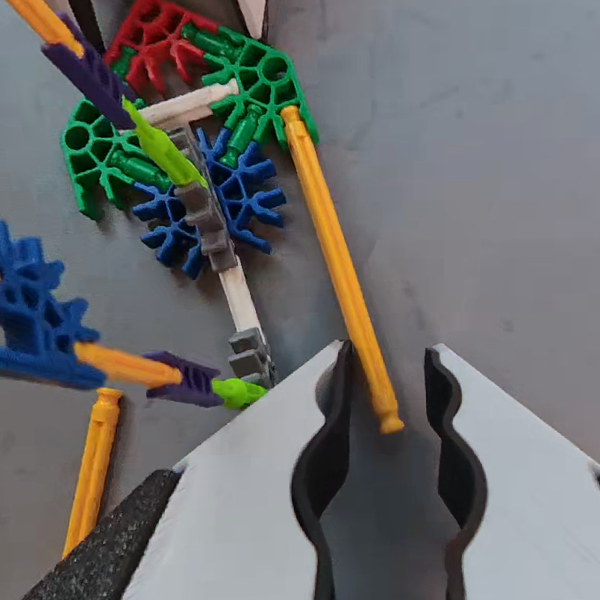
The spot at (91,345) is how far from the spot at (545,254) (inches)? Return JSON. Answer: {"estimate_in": 4.5}
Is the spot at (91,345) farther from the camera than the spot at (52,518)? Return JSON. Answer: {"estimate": false}
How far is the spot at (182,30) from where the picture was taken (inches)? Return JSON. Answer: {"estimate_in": 7.0}
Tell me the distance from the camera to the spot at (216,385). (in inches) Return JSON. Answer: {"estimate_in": 4.8}
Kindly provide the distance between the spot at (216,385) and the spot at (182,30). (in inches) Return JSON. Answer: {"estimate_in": 4.0}
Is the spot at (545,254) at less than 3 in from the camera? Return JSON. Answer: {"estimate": false}
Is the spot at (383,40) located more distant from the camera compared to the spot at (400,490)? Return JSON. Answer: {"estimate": true}
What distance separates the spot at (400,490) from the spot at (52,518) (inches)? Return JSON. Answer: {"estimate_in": 3.5}
